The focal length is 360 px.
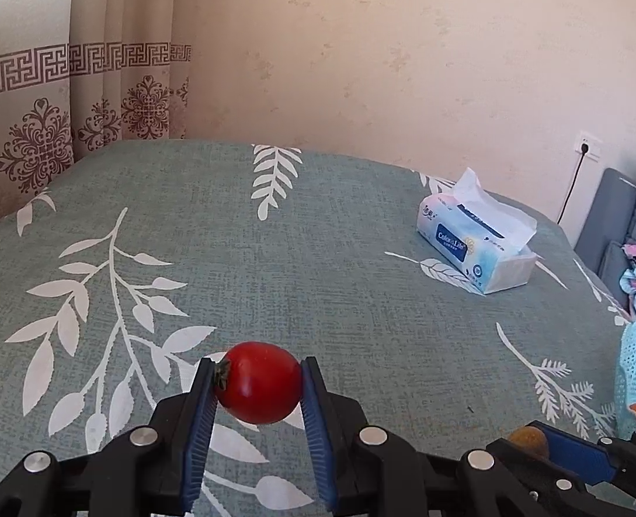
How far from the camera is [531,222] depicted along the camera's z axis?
0.331 metres

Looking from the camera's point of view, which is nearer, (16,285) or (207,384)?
(207,384)

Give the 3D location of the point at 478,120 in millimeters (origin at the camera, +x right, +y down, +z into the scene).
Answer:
(564, -469, 1082)

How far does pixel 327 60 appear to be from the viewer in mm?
957

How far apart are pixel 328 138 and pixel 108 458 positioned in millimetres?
1110

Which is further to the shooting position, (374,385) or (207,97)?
(207,97)

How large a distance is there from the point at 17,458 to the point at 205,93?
1.062 m

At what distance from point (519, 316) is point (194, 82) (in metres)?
1.023

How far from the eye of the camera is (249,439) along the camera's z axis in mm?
172

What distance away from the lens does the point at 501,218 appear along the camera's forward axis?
360 mm

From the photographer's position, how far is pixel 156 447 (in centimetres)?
6.5

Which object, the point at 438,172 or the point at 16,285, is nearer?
the point at 16,285

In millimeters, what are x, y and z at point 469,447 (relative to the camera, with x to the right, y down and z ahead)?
(101, 116, 192)

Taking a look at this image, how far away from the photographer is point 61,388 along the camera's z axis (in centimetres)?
15.6

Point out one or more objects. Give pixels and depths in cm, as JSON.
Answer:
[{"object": "red tomato", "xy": [260, 382], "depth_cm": 10.2}]

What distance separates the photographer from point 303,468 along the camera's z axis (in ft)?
0.540

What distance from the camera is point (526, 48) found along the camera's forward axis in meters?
0.943

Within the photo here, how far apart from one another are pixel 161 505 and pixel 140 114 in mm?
741
